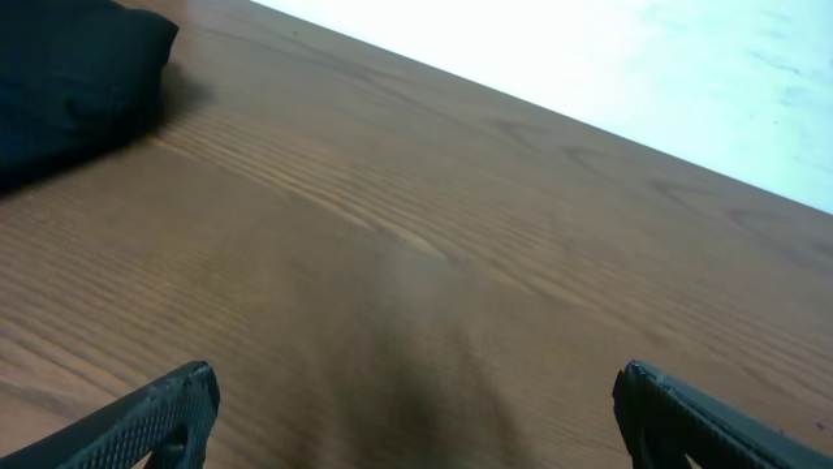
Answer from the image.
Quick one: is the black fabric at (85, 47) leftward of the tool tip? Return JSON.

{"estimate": true}

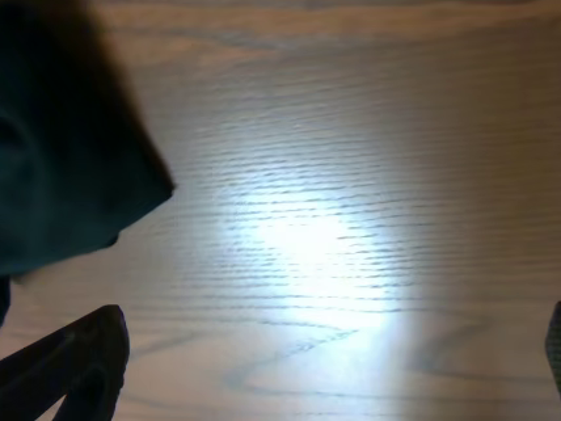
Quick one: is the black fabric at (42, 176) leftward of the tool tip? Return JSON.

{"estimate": true}

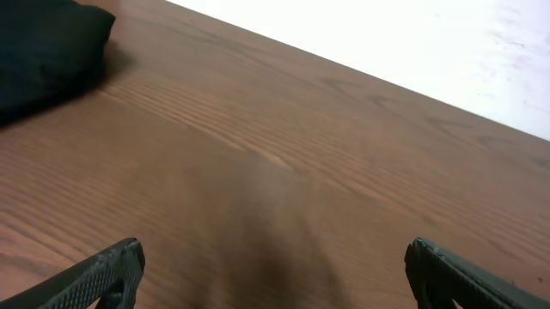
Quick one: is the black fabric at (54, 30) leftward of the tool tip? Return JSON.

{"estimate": true}

